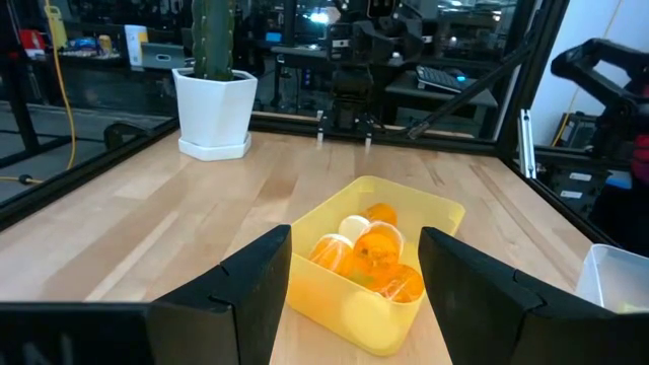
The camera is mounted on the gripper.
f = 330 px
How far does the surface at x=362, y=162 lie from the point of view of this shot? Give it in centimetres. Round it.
around 64 centimetres
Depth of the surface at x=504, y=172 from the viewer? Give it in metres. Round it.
around 0.67 metres
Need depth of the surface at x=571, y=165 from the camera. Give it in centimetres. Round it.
around 73 centimetres
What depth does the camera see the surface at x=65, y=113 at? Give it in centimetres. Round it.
around 345 centimetres
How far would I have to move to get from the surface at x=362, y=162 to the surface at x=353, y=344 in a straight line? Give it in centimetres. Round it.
around 41 centimetres
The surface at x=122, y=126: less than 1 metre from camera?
yes
